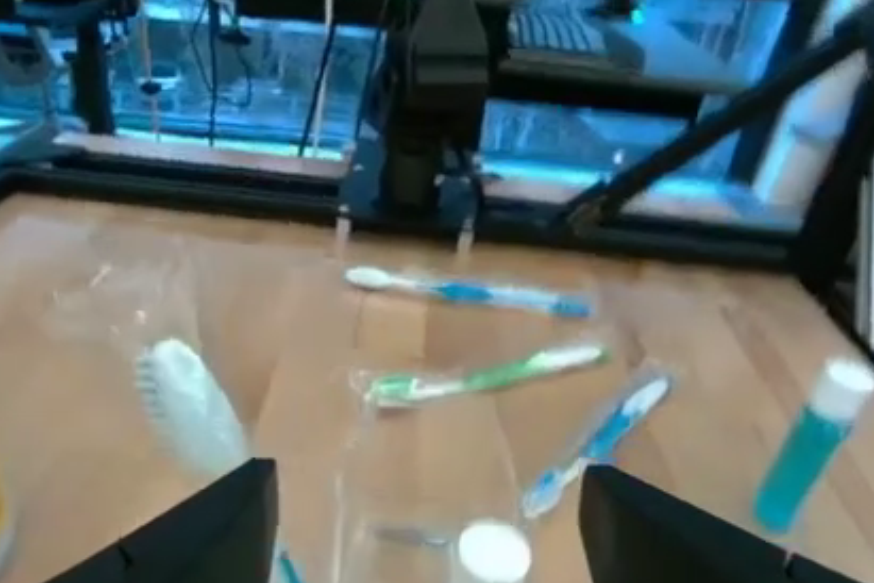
Which is closer, the small blue bottle near <847, 386> or the white cap near <492, 552>, to the gripper fingertips? Answer in a sentence.
Answer: If you compare the small blue bottle near <847, 386> and the white cap near <492, 552>, the one nearest the gripper jaws is the white cap.
What about the toothbrush near <396, 388>, within 100 mm of the jaw tips?
Answer: Nope.
